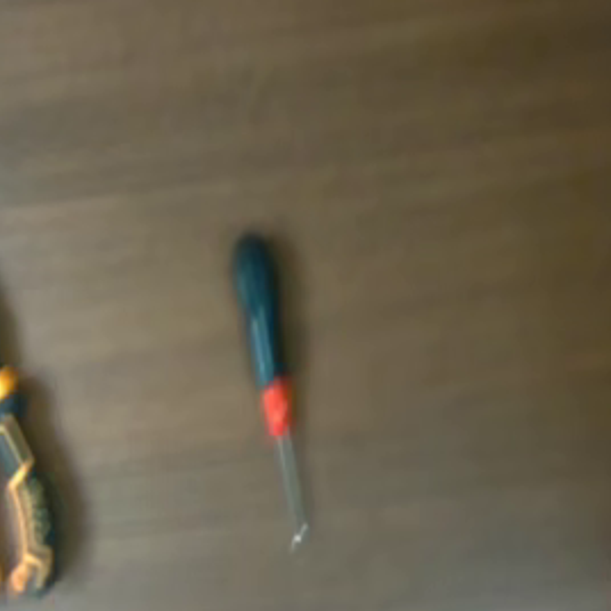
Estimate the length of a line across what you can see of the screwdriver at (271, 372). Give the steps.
Real size ≈ 15.4 cm
Edges: (248, 233), (300, 546)
Apparent size = √((300 − 248)² + (546 − 233)²) = 317 px
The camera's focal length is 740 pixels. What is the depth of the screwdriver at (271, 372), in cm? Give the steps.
Distance from the camera = focal length × real size ÷ apparent size = 740 × 15.4 ÷ 317 = 35.9 cm
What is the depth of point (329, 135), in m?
0.39
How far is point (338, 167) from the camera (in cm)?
38.9
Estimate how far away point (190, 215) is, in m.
0.39
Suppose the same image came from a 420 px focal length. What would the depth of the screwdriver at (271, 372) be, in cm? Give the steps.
Distance from the camera = focal length × real size ÷ apparent size = 420 × 15.4 ÷ 317 = 20.4 cm
